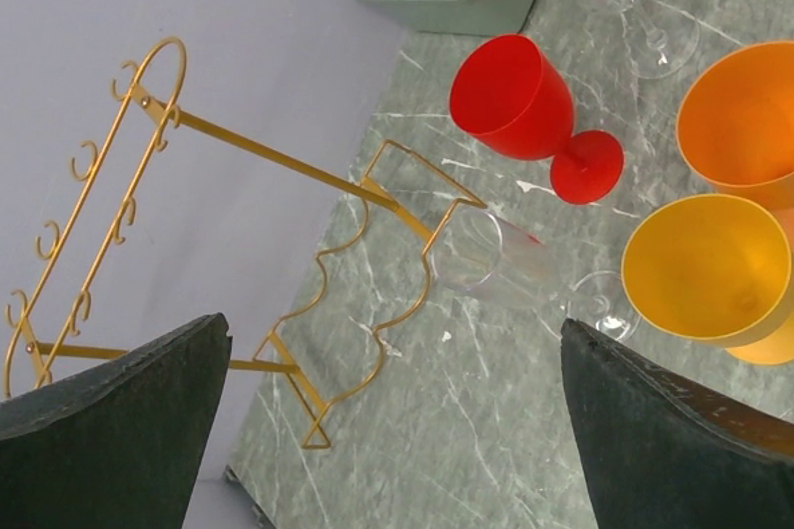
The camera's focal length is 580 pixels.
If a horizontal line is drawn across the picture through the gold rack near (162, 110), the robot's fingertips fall below it.
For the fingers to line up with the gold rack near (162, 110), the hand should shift 18 centimetres to the left.
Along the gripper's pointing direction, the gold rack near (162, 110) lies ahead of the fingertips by 27 centimetres.
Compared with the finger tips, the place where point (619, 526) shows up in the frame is lower.
